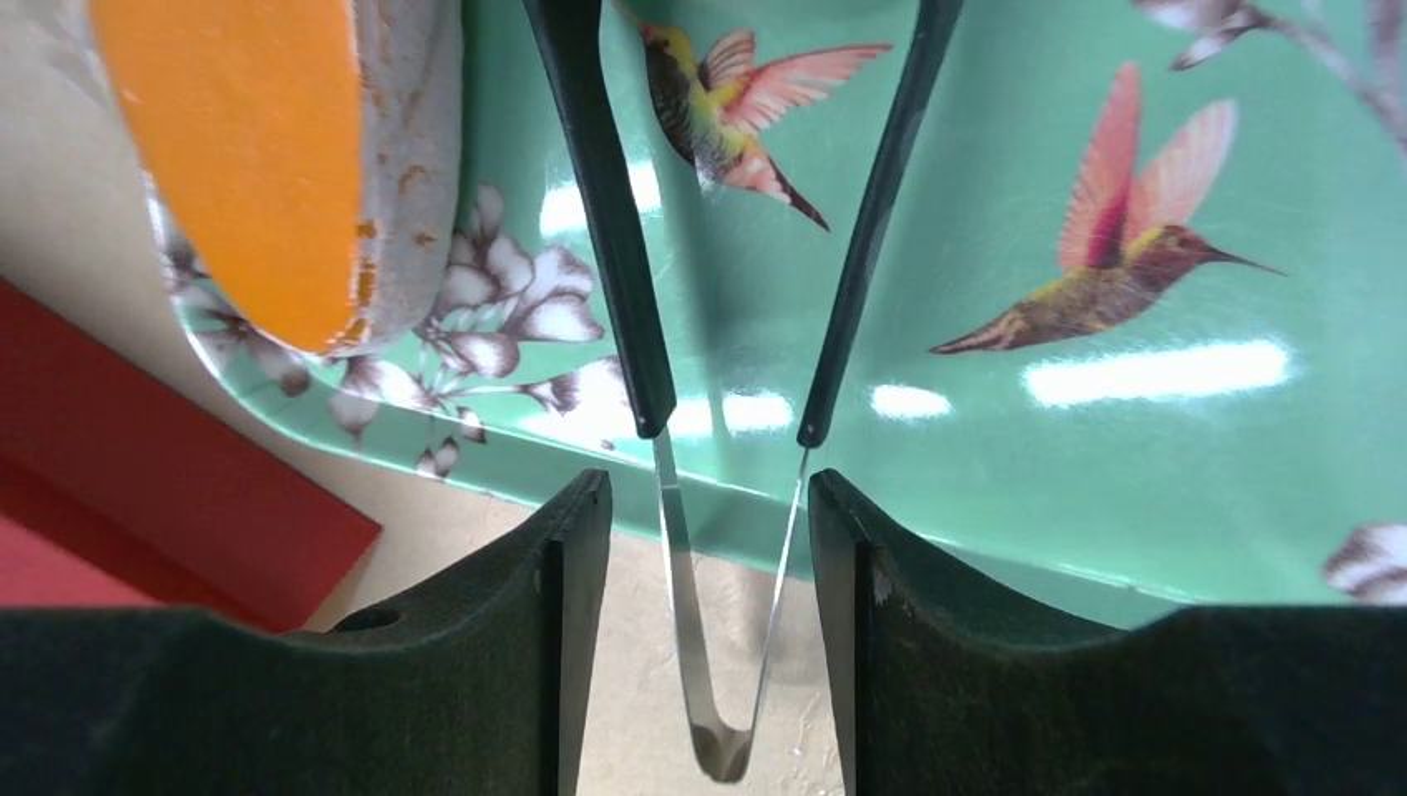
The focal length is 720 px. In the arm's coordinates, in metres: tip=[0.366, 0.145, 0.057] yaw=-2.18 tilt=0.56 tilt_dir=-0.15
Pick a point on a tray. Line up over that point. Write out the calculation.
Tray: pixel (1145, 460)
Going straight down, the gripper lands at: (756, 407)
Gap right in the picture ≈ 0.093 m
Gap up in the picture ≈ -0.004 m
Picture right, in the arm's axes = (cos(yaw), sin(yaw)) = (cos(-2.18), sin(-2.18)) = (-0.572, -0.820)
Picture up, in the arm's axes = (-sin(yaw), cos(yaw)) = (0.820, -0.572)
Move = gap right × picture right + gap up × picture up = 0.093 × (-0.572, -0.820) + (-0.004) × (0.820, -0.572) = (-0.056, -0.074) m
Goal = tip + move = (0.366, 0.145) + (-0.056, -0.074) = (0.310, 0.071) m
Length of the move = √((-0.056)² + (-0.074)²) = 0.093 m
Lined up before the move (within 0.02 m)? 0.093 ≥ 0.02, so no
